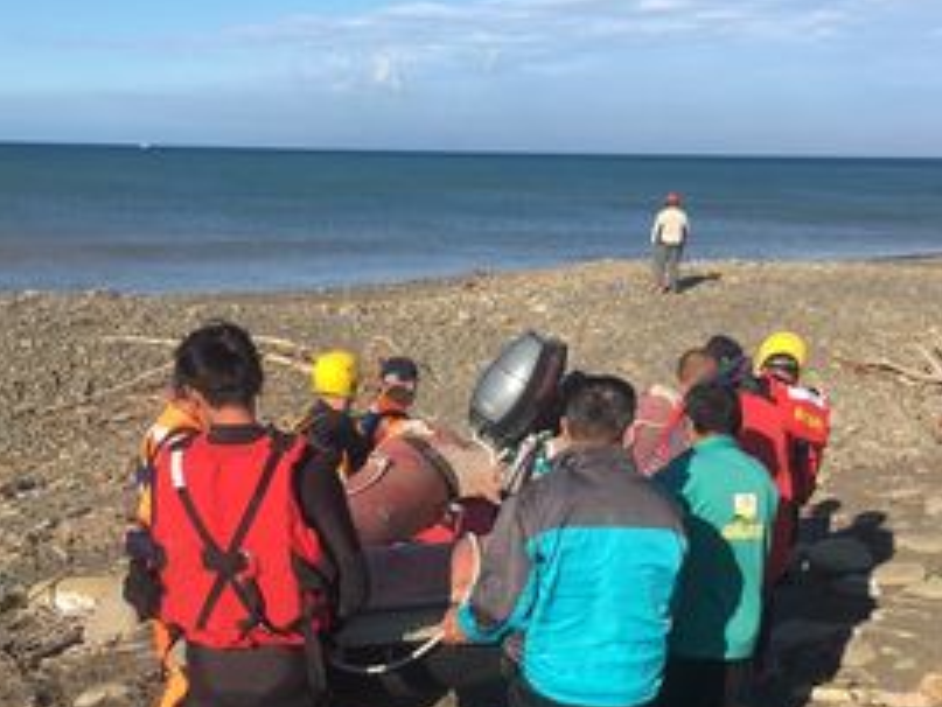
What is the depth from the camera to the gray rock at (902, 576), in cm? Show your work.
Opposite edges: (872, 576), (926, 572)
Physical size parallel to the image plane: about 30.5 cm
Apparent size = sqrt((926 - 872)^2 + (576 - 572)^2) = 54 px
Focal length: about 1480 px
Distance = focal length * physical size / apparent size = 1480 * 30.5 / 54 = 835.9 cm
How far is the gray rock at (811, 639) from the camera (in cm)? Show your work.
Opposite edges: (769, 639), (843, 632)
Physical size parallel to the image plane: about 37.4 cm
Apparent size = sqrt((843 - 769)^2 + (639 - 632)^2) = 74 px
Distance = focal length * physical size / apparent size = 1480 * 37.4 / 74 = 748.0 cm
